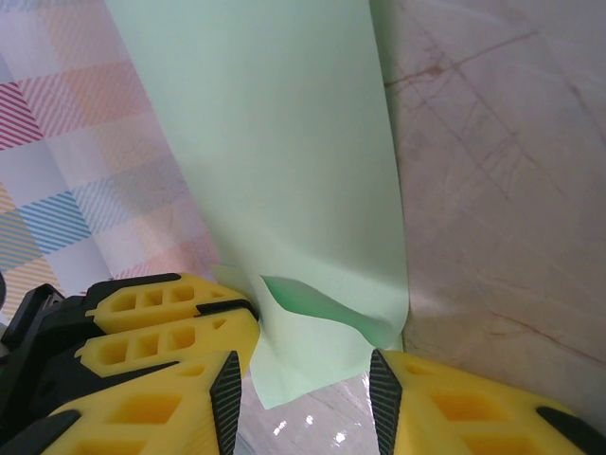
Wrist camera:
<question>How far forward, along the gripper's axis, is the paper at pixel (263, 89) from the tips of the jaws?</question>
<answer>Around 3.1 cm forward.</answer>
<question>Lateral shift needed to align the end effector with the paper at pixel (263, 89)?</question>
<answer>Close to 1.0 cm left.</answer>
<question>Up or down, and how much, to bring the fingers in line with the paper at pixel (263, 89) in the wrist camera picture?</question>
<answer>It's 6.3 cm up.</answer>
